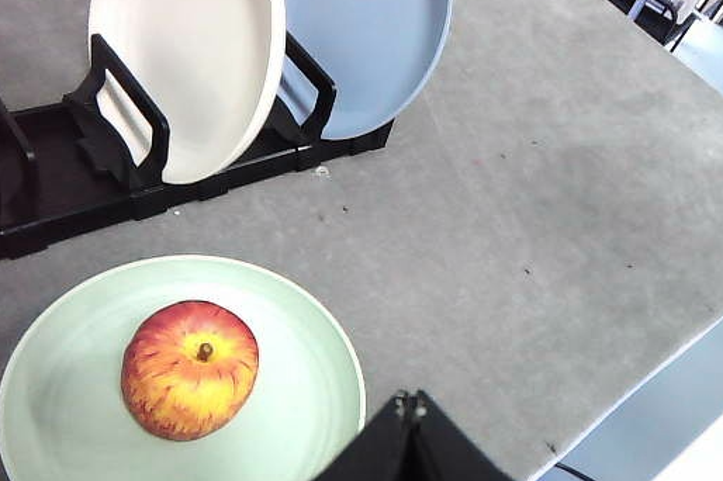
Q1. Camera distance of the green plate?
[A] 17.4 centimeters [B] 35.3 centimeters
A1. [B]

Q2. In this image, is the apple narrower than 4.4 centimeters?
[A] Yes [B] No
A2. [B]

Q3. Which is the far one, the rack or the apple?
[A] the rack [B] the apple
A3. [A]

